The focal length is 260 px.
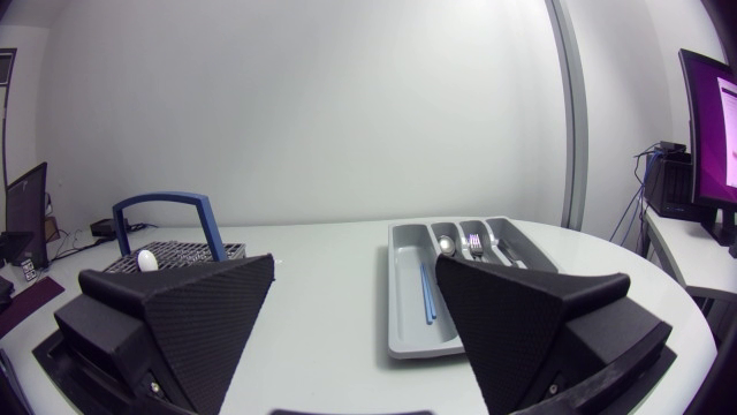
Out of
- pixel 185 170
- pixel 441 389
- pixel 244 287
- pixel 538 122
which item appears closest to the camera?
pixel 244 287

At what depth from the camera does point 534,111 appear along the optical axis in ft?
2.330

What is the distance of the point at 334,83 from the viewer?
732mm

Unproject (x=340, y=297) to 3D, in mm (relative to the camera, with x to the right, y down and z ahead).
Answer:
(-29, 172, 411)

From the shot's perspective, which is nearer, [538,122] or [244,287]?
[244,287]

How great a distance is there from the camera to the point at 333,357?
27.5cm

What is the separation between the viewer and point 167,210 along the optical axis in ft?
2.840

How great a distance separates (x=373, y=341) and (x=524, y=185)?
29.86 inches

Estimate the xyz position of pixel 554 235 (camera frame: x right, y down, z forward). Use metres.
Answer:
(0.495, 0.104, 0.518)

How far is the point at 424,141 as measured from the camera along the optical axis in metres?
0.760

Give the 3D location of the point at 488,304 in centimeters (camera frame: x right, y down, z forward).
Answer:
(4.2, 3.5, 7.1)

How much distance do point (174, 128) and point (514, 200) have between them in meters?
1.249

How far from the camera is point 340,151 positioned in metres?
0.780

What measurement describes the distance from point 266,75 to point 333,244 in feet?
1.824

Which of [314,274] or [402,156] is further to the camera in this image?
[402,156]

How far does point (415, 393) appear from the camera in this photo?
21.0 centimetres

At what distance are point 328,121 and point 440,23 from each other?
47.9 centimetres

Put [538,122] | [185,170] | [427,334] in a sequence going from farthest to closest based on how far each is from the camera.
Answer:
1. [185,170]
2. [538,122]
3. [427,334]

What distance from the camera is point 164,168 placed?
82.2 cm

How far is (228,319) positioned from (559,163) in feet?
3.394

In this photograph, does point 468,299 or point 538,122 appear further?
point 538,122

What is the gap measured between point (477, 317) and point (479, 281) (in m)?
0.013

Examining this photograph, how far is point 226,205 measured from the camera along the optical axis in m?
0.840
